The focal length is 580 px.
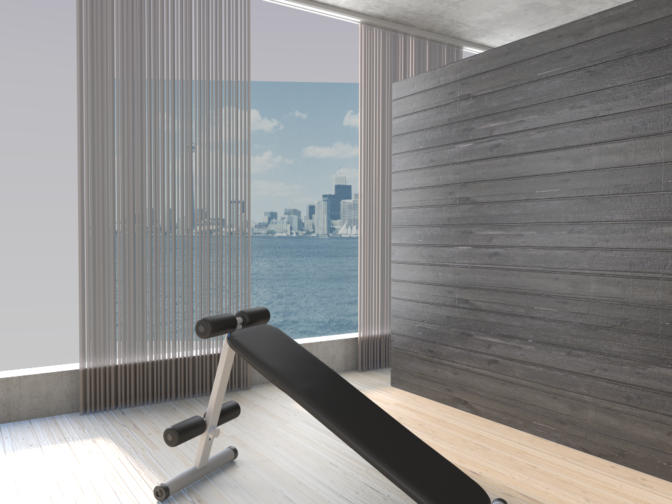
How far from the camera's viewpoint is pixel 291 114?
33.0 m

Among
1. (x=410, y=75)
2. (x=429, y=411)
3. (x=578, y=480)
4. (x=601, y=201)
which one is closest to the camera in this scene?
(x=578, y=480)

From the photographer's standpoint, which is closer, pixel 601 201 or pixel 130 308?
pixel 601 201

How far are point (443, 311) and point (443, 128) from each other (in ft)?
3.80

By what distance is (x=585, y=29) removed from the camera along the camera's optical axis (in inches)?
112

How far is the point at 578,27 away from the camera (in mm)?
2878

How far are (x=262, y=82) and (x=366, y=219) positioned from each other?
3010 cm

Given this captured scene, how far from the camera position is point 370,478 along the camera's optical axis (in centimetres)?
256

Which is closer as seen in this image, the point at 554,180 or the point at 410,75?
the point at 554,180

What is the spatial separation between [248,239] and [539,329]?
6.52ft

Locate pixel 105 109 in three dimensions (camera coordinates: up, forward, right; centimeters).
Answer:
(85, 348, -138)

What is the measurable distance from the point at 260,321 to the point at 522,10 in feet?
10.8

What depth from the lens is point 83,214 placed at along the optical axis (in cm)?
346

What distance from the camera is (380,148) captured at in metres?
4.68

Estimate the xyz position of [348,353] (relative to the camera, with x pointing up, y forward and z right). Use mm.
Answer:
(-801, 4598, 96)

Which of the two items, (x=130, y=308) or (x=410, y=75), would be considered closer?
(x=130, y=308)

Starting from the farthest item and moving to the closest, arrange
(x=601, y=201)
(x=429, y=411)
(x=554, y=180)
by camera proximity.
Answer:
(x=429, y=411), (x=554, y=180), (x=601, y=201)

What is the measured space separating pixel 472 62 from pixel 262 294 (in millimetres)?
30340

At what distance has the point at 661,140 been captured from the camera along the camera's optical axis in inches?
100

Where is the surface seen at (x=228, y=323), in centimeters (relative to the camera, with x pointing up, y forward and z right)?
(-29, 234, -43)

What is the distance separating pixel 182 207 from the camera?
3.76 m

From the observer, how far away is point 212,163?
12.7 feet

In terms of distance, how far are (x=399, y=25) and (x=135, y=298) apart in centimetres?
292
